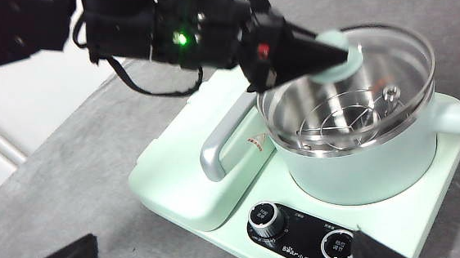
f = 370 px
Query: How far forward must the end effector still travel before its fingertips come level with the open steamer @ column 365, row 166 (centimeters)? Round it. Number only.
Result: 19
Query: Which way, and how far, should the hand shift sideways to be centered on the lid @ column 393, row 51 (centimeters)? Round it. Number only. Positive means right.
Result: 16
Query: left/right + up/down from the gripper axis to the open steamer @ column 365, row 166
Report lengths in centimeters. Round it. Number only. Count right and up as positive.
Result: 12, -5
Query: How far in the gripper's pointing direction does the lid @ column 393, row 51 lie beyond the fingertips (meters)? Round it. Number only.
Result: 0.26
